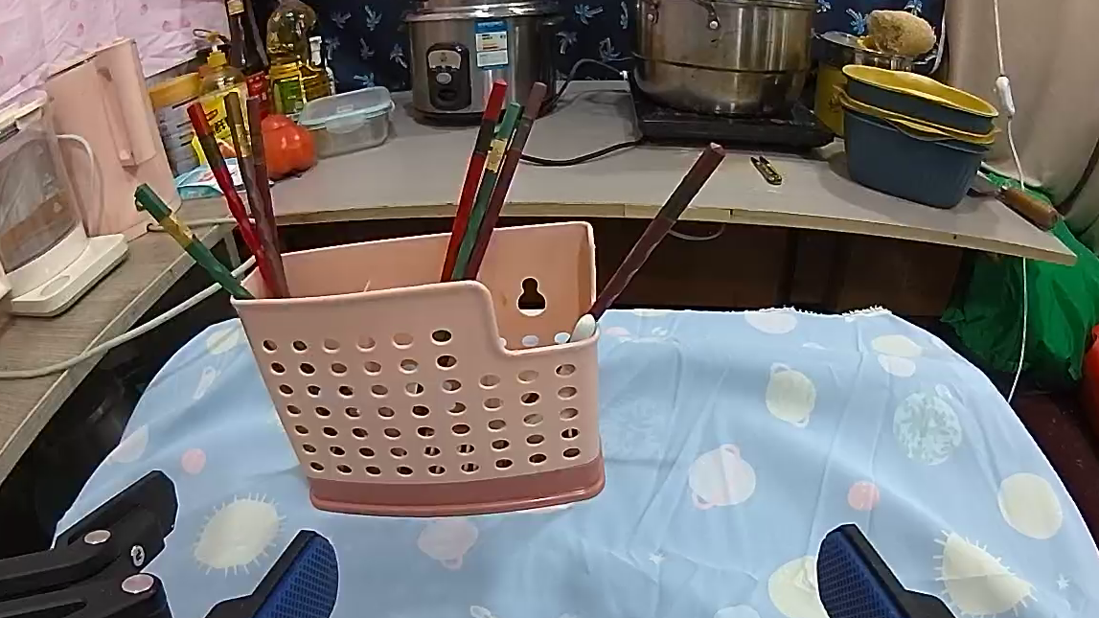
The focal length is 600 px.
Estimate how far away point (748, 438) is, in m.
0.37
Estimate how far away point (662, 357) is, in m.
0.40
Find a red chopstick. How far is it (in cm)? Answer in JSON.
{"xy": [475, 175], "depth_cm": 28.9}
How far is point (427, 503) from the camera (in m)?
0.34
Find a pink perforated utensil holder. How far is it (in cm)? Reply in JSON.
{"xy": [422, 396], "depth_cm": 29.0}
